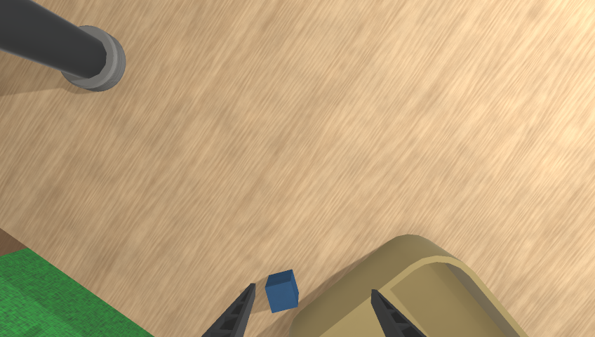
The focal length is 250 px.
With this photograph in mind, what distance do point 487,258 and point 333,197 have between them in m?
0.239

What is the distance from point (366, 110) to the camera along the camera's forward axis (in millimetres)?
357

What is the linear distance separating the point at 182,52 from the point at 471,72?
421mm

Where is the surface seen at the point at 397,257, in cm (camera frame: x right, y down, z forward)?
(12.7, 11.3, 31.1)

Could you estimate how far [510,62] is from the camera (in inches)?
13.63

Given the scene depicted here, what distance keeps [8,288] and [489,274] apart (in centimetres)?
102.0

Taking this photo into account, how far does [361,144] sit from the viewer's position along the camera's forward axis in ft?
1.177

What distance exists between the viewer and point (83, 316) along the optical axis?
64.1 centimetres

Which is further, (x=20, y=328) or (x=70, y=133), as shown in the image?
(x=20, y=328)

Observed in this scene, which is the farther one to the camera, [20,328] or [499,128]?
[20,328]

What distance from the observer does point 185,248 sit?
1.231ft

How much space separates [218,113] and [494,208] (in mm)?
425

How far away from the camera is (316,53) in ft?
1.171

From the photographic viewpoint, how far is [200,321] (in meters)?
0.378

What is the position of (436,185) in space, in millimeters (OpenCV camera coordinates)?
(202, 25, 356)

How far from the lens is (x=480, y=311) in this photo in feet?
1.170

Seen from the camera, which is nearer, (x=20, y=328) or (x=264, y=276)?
(x=264, y=276)

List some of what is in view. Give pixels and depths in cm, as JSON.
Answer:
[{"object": "block", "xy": [282, 291], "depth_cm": 33.3}]
